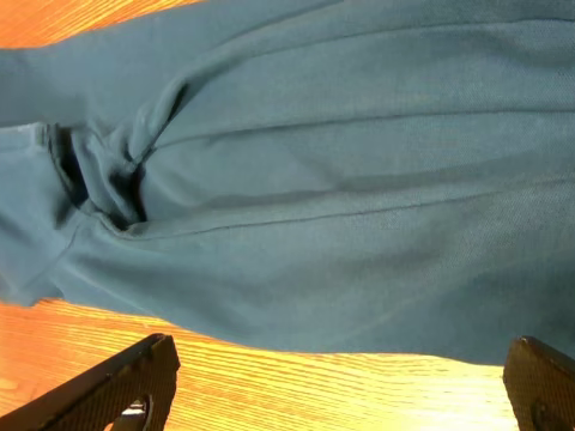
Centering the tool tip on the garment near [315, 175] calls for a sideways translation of 1.8cm to the left.
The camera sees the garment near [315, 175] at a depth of 26.1cm.
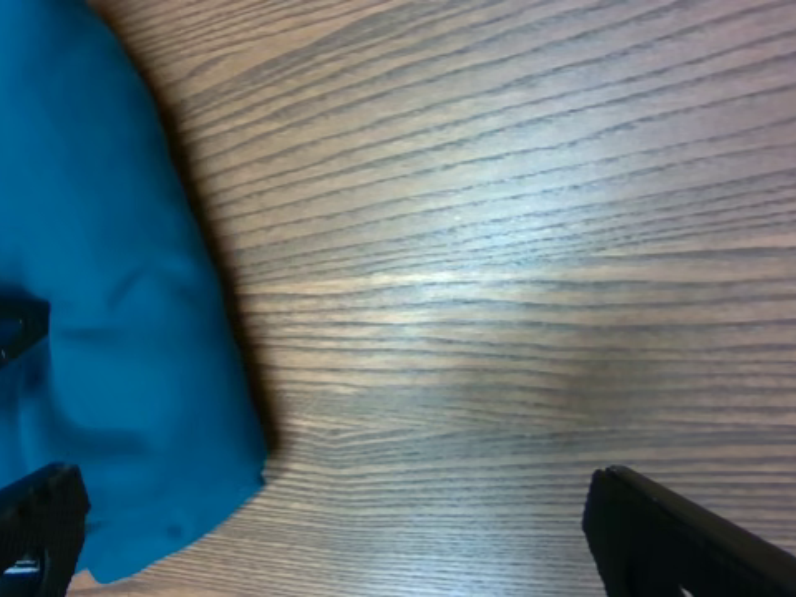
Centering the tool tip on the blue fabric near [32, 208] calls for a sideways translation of 14.7cm to the left.
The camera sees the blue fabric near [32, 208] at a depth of 25.7cm.
